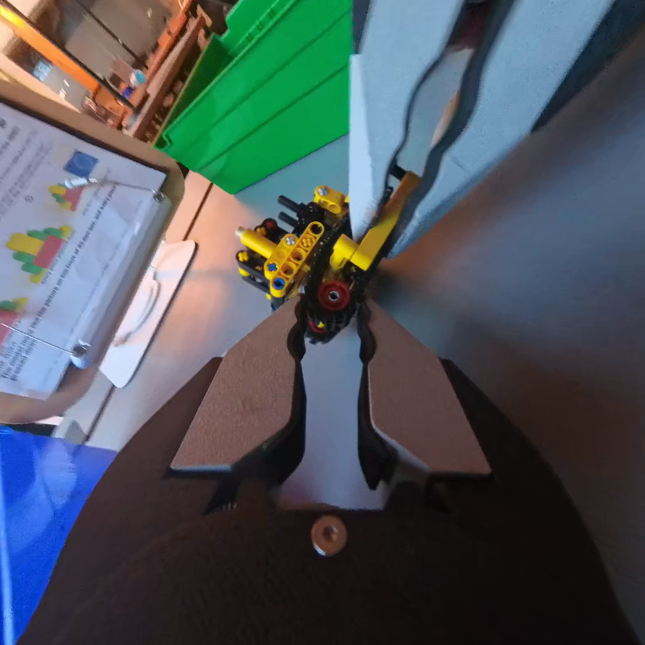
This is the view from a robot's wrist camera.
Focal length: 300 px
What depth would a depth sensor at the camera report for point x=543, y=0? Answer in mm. 82
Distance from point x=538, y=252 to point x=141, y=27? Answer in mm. 6902
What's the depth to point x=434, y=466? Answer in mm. 63
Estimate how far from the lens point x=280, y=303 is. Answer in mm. 144
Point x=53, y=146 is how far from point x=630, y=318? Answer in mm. 518
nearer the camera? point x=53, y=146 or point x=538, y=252 point x=538, y=252
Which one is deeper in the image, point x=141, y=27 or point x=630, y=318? point x=141, y=27
